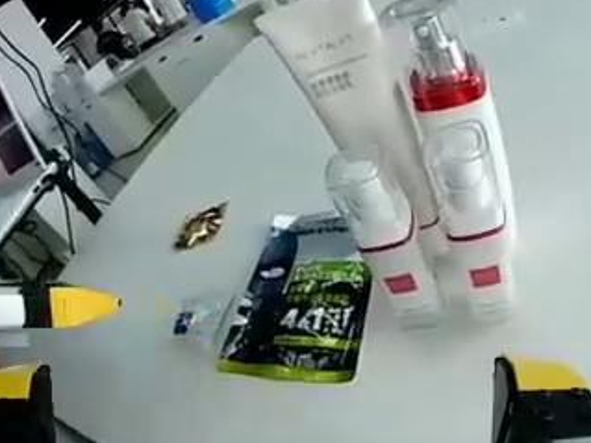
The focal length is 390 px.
Query: To guard the white tube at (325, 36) against a sideways collision with the red-collared pump bottle at (449, 88), on which side of the white tube should a bumper go, right or left?
(A) right (B) left
Result: (A) right
Query: A guess about which side of the red-collared pump bottle at (449, 88) the white tube is on turned out incorrect. Which side was guessed, left or right?
(A) left (B) right
Result: (B) right
